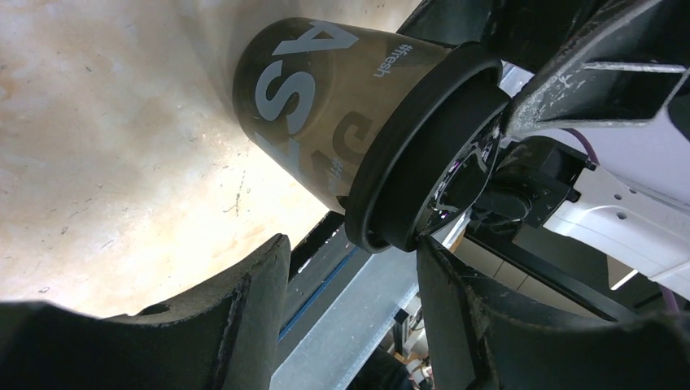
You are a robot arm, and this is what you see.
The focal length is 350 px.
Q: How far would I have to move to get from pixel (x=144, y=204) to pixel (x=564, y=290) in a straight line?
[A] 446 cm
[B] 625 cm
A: [A]
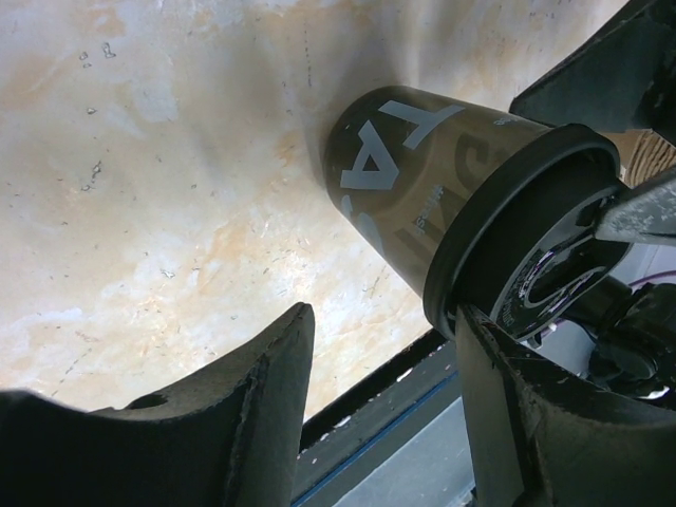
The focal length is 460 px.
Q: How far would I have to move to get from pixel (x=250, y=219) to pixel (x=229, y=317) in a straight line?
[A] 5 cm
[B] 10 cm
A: [A]
